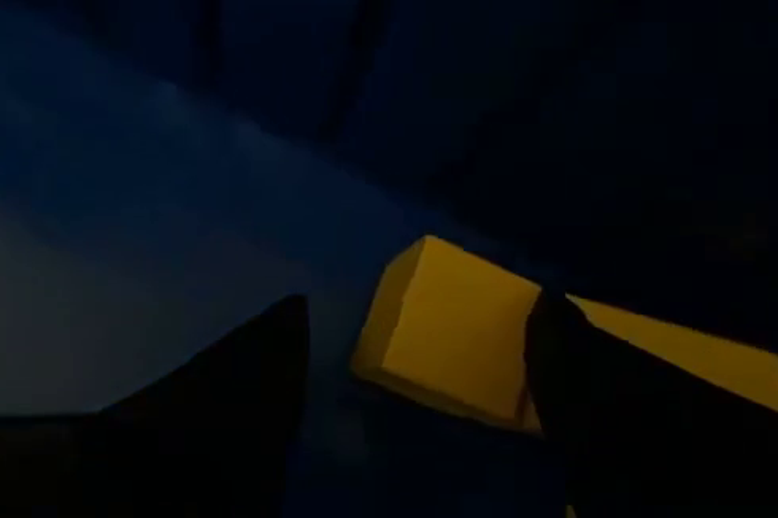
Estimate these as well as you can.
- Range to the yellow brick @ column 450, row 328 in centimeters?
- 10.1 centimeters
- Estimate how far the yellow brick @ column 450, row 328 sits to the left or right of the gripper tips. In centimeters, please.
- right: 0.6 centimeters
